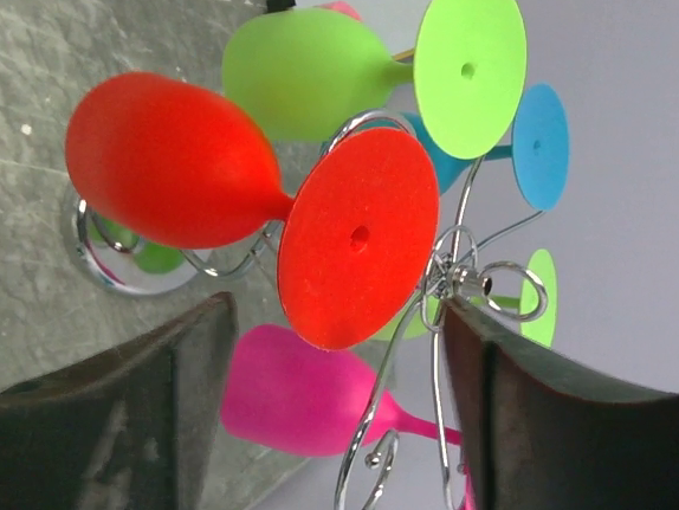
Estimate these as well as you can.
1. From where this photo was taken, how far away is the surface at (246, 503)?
60.4 centimetres.
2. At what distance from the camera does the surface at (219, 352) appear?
Looks like 14.1 centimetres.
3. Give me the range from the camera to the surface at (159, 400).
Its depth is about 9.8 centimetres.
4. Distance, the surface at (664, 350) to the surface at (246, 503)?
Roughly 54.7 centimetres in a straight line.
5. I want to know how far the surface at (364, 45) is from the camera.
The depth is 23.6 centimetres.
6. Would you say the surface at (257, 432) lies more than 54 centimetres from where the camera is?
No.
